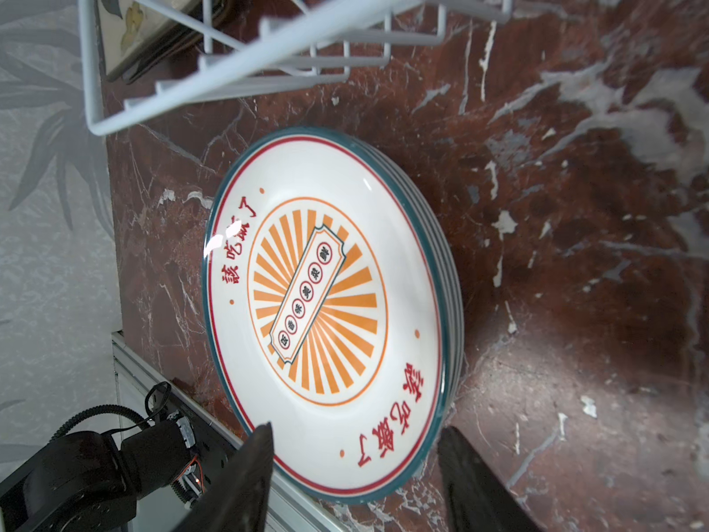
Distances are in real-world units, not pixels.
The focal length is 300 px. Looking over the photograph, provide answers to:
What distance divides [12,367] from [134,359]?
0.585ft

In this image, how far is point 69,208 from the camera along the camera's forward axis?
500 millimetres

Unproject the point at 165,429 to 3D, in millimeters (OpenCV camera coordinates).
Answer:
(-222, 180, 349)

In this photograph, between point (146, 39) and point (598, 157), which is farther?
point (146, 39)

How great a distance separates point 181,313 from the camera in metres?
0.369

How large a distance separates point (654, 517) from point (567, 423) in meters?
0.040

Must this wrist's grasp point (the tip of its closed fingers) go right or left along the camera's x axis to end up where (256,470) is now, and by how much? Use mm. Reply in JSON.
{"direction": "left", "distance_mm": 23}

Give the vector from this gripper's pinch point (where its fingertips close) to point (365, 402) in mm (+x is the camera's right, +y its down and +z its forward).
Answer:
(8, 23, 79)

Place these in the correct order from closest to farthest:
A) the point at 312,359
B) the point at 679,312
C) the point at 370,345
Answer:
the point at 679,312
the point at 370,345
the point at 312,359

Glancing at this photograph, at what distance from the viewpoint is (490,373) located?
153 mm

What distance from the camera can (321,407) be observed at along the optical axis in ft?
0.646

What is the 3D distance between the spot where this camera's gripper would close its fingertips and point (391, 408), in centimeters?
6.9

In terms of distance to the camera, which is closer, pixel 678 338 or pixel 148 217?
pixel 678 338

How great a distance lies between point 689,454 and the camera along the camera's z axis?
11.3 cm

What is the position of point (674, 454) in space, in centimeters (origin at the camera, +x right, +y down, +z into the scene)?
(12.2, 6.7, 11.5)

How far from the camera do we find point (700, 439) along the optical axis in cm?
11.1

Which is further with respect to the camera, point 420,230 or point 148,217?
point 148,217

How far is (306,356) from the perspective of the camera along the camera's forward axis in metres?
0.200

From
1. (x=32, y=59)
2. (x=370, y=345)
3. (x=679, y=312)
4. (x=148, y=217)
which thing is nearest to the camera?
(x=679, y=312)

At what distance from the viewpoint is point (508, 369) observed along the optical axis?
0.147 m

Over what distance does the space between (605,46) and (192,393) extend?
45.4cm

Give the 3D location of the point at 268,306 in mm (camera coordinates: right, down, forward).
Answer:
(-63, 28, 219)

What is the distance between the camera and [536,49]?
12.9 centimetres

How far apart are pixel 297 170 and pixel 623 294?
16.4 cm

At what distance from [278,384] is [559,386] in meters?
0.174

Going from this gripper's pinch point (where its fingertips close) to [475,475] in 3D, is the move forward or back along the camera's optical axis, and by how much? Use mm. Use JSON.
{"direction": "back", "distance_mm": 24}

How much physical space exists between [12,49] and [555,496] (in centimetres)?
77.1
